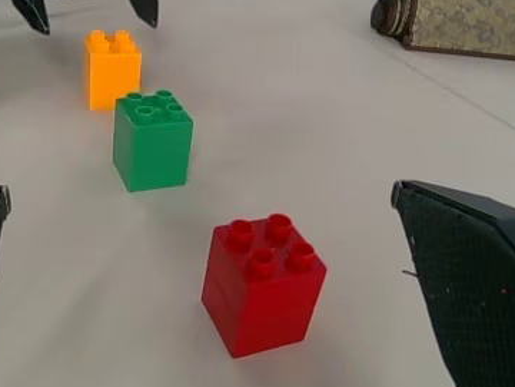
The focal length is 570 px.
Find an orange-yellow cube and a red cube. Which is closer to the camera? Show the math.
Orange-yellow cube: at (113, 69), depth ≈ 34.8 cm
Red cube: at (262, 283), depth ≈ 19.0 cm
Compare the depths: 19.0 < 34.8
Closer to the camera: red cube
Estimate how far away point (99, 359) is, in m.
0.200
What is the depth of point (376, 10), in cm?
55.6
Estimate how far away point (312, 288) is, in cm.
19.9
